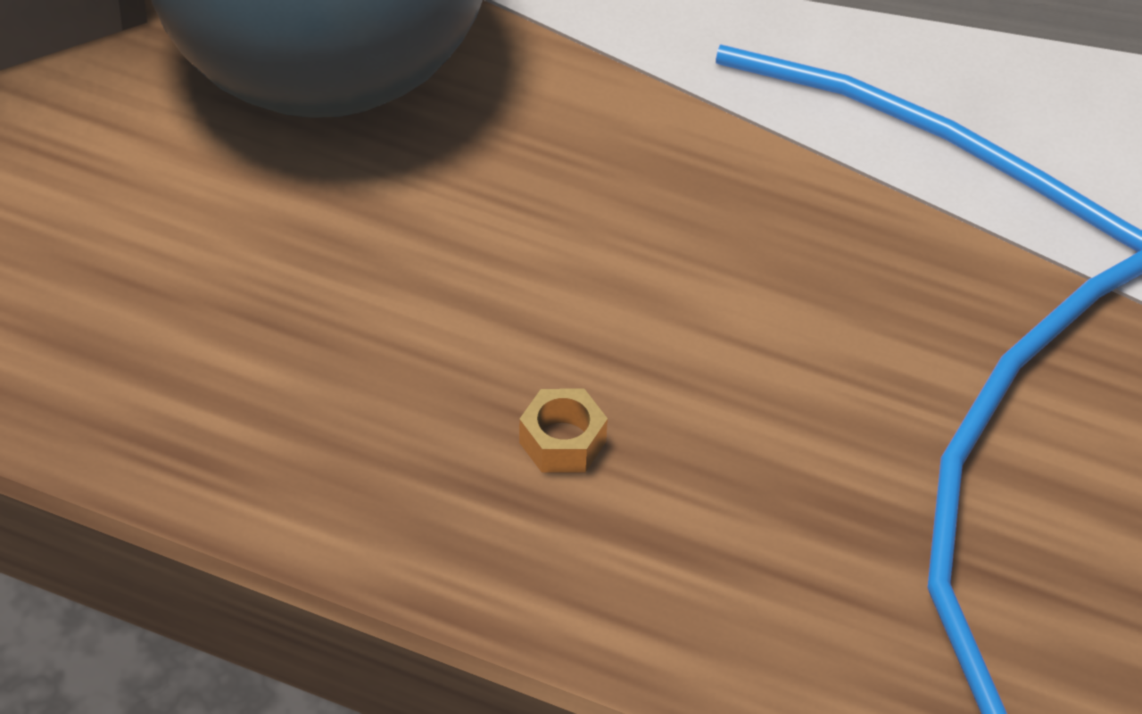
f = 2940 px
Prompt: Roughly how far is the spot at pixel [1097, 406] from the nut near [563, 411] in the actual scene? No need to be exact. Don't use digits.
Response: Ninety-three millimetres

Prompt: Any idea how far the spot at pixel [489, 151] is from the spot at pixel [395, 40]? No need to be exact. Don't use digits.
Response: Thirty-nine millimetres

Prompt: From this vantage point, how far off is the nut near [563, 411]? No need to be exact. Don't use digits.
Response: Four hundred ninety-nine millimetres

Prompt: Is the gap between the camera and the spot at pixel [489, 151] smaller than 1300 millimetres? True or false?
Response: True

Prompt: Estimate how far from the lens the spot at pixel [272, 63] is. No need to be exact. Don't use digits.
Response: Five hundred ten millimetres

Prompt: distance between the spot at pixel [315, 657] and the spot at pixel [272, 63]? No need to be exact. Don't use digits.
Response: One hundred four millimetres

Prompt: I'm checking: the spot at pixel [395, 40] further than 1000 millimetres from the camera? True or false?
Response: False

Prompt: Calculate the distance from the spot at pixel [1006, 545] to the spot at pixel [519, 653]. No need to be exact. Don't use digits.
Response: Eighty-four millimetres

